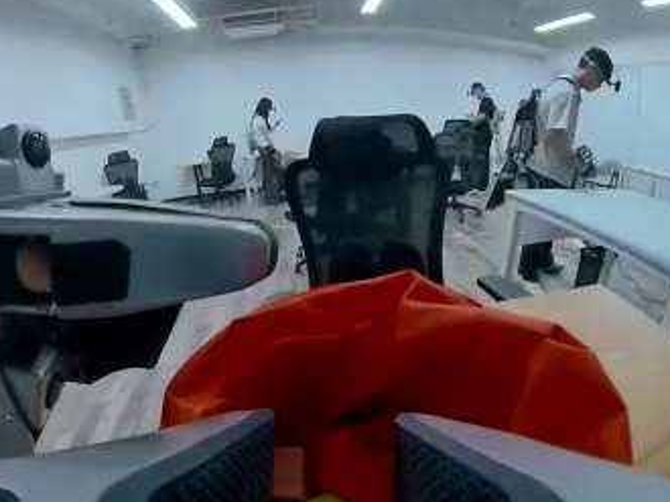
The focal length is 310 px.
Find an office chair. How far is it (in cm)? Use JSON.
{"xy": [372, 196], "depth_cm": 88.5}
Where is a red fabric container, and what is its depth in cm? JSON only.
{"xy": [502, 370], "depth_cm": 13.1}
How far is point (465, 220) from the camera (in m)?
3.589
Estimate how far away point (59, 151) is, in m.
2.971
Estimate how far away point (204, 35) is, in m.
4.461
